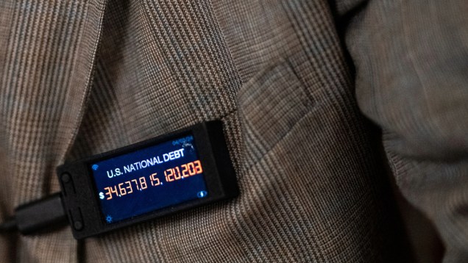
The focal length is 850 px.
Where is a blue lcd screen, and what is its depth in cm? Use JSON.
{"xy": [149, 179], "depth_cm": 34.7}
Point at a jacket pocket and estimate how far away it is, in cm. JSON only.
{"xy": [271, 107], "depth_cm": 33.6}
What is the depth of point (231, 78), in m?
0.346
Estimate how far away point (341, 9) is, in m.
0.337
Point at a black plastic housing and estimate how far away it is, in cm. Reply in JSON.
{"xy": [87, 191], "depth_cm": 35.9}
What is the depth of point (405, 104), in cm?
30.5
